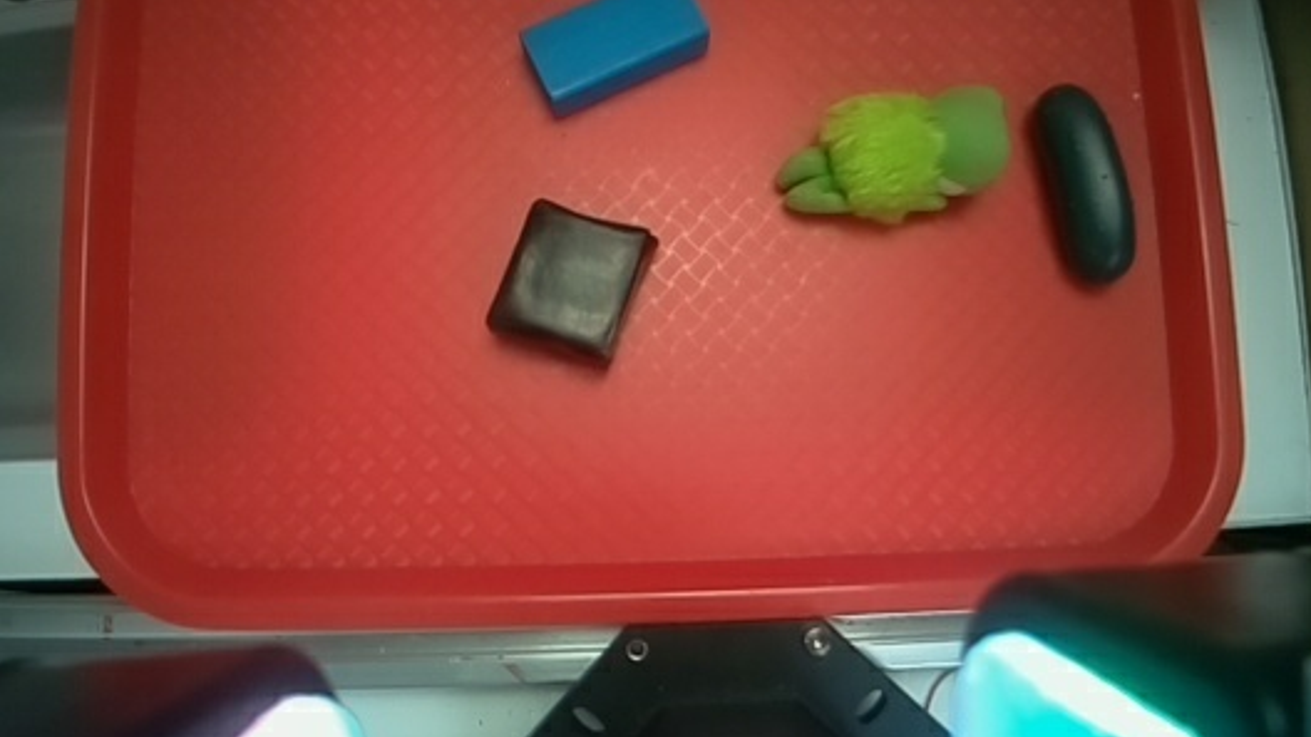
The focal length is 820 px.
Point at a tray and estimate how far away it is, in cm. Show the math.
Location: (363, 519)
Edges: (68, 214), (1220, 214)
Span in the image = 1220 - 68 = 1152 px
Real span ~ 41.2 cm
Depth = focal length * real span / span in the image = 820 * 41.2 / 1152 = 29.3 cm
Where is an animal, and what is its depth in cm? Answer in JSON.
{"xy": [897, 160], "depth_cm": 26.7}
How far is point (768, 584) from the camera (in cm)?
27.3
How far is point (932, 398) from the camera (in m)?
0.292
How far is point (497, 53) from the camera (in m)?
0.294
